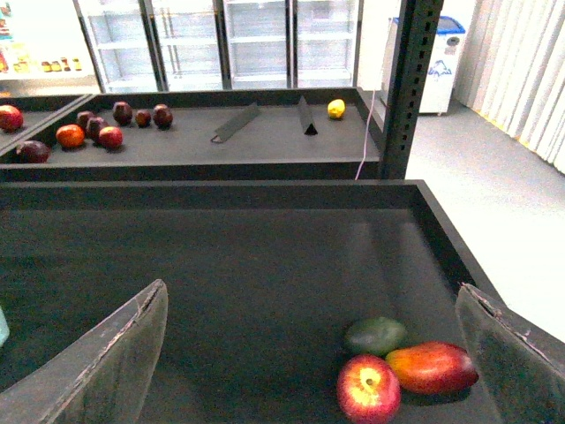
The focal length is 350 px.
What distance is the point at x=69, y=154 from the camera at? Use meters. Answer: 1.195 metres or so.
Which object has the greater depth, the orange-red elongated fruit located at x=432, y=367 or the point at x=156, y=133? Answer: Probably the point at x=156, y=133.
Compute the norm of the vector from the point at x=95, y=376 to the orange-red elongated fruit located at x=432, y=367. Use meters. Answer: roughly 0.486 metres
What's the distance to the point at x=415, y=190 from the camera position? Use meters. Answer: I'd say 0.835 metres.
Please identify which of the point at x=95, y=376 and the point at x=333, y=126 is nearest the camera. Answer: the point at x=95, y=376
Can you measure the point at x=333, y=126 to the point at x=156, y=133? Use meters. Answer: Around 0.669 metres, point to point.
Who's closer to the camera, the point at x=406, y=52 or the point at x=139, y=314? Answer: The nearer one is the point at x=139, y=314.
